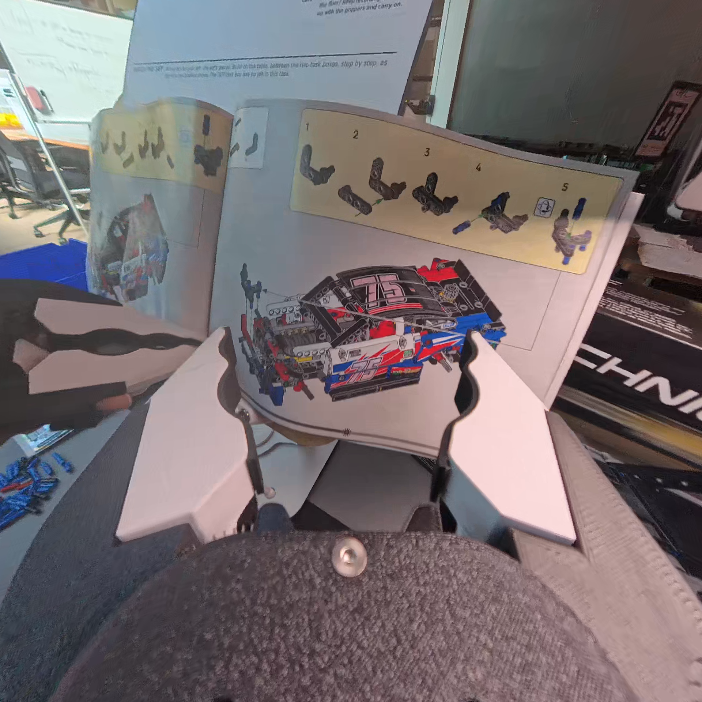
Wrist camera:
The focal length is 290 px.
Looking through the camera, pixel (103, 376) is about 6.9 in away.
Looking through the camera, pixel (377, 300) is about 6.8 in away.
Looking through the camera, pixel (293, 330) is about 7.3 in away.
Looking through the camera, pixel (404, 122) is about 5.9 in away.
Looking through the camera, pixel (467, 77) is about 105.3 in away.
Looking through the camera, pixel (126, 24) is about 81.7 in away.
